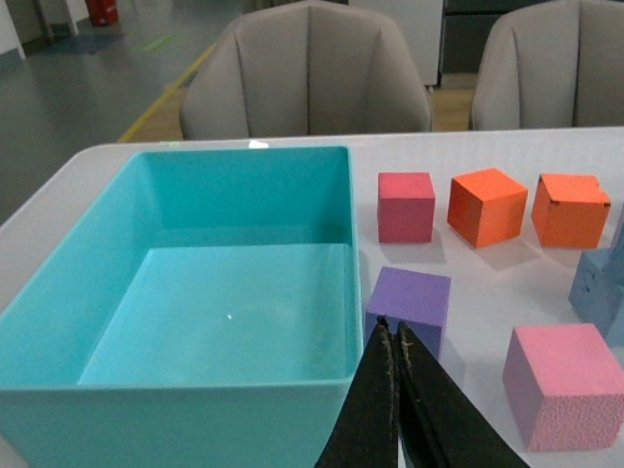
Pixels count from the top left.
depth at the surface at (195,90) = 37.6 in.
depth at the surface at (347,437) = 2.7 in.
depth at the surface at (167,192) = 22.2 in.
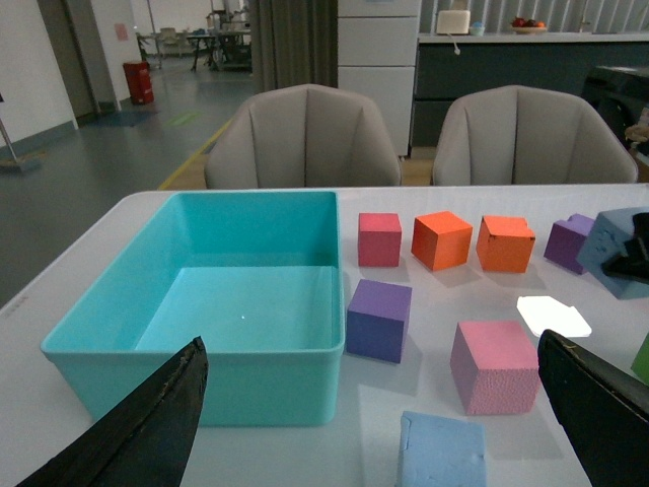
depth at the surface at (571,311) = 19.6 in.
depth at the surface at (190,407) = 3.5 in.
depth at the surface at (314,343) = 17.8 in.
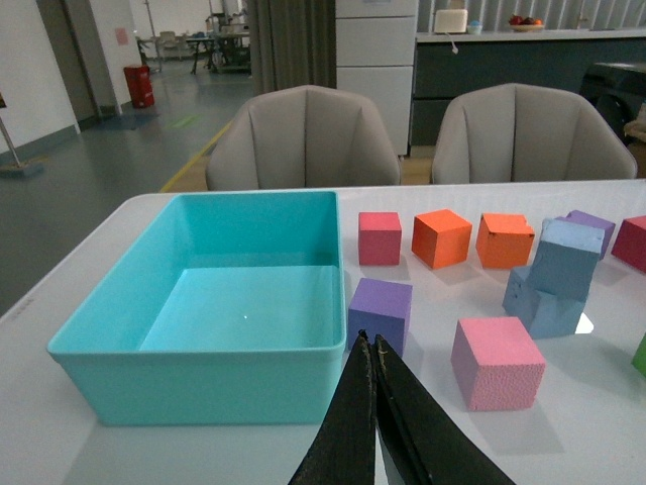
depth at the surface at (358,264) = 23.4 in.
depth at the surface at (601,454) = 13.2 in.
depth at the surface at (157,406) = 13.5 in.
